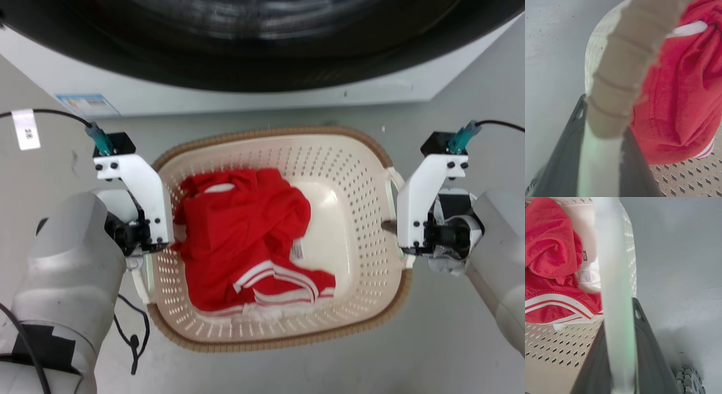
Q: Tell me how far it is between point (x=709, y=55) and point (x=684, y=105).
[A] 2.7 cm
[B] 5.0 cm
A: B
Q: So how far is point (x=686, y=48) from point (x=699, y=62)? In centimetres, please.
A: 1.8 cm
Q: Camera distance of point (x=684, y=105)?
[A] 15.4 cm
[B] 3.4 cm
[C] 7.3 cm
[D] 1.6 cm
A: A
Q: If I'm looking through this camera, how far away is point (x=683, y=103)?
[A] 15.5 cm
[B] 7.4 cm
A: A
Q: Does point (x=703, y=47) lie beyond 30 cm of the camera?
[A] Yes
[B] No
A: B
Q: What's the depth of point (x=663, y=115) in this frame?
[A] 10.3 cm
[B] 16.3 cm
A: B
